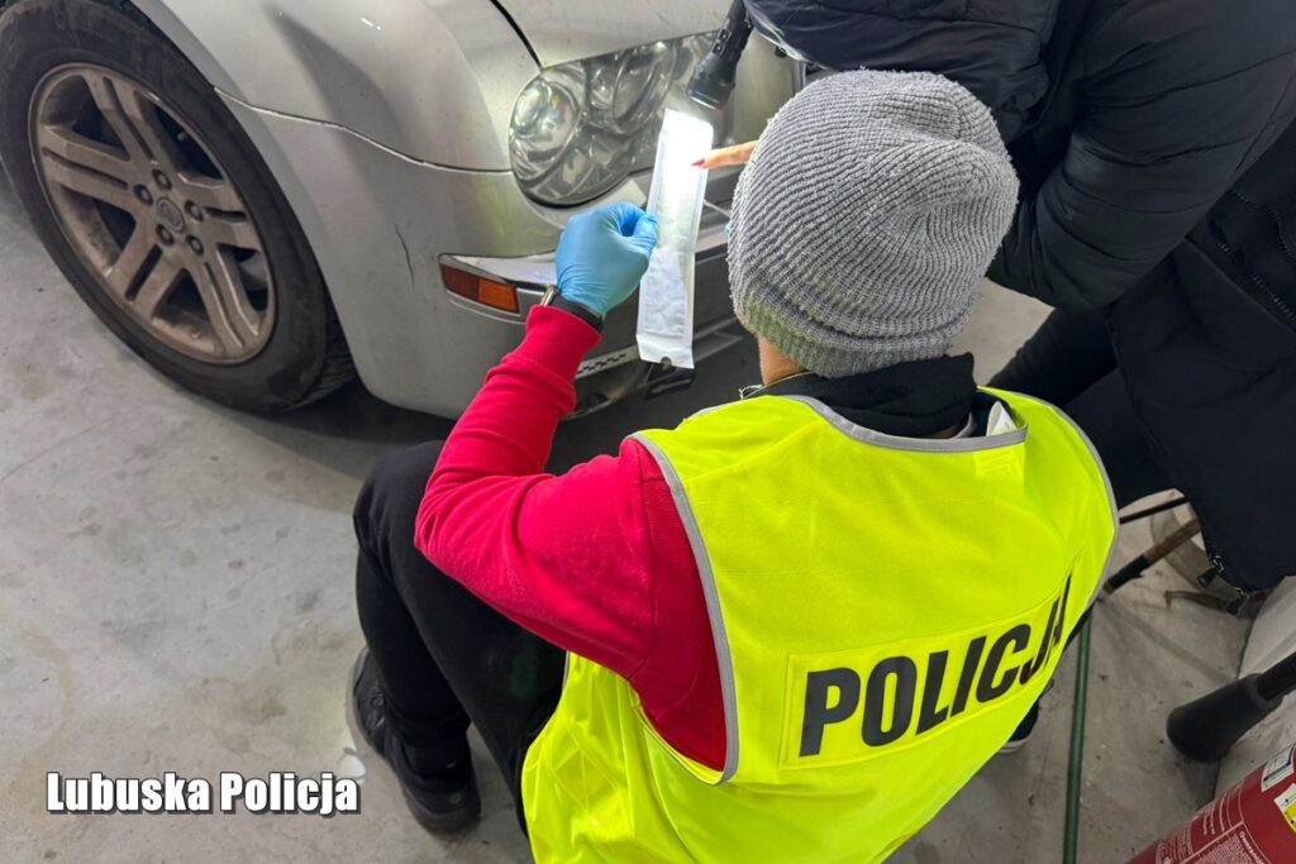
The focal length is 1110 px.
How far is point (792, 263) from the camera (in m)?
0.853
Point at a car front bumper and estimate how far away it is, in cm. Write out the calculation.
Location: (429, 228)
Edges: (227, 100), (713, 353)
Apparent span = √((713 − 227)² + (353 − 100)²) = 548 px
True span ≈ 69.3 cm
Depth = focal length × true span / apparent span = 1110 × 69.3 / 548 = 140.4 cm
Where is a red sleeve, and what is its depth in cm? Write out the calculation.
Location: (575, 540)
Edges: (481, 388), (718, 762)
Apparent span = √((718 − 481)² + (762 − 388)²) = 443 px
True span ≈ 34.4 cm
Depth = focal length × true span / apparent span = 1110 × 34.4 / 443 = 86.2 cm
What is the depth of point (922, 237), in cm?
82.9
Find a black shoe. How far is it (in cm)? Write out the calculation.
Location: (418, 789)
Edges: (352, 668), (465, 826)
Apparent span = √((465 − 352)² + (826 − 668)²) = 194 px
True span ≈ 24.1 cm
Depth = focal length × true span / apparent span = 1110 × 24.1 / 194 = 137.9 cm
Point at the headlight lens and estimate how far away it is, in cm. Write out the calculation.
Location: (596, 118)
Edges: (519, 180), (708, 36)
Apparent span = √((708 − 519)² + (180 − 36)²) = 238 px
True span ≈ 30.0 cm
Depth = focal length × true span / apparent span = 1110 × 30.0 / 238 = 139.9 cm
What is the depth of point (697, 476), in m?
0.824
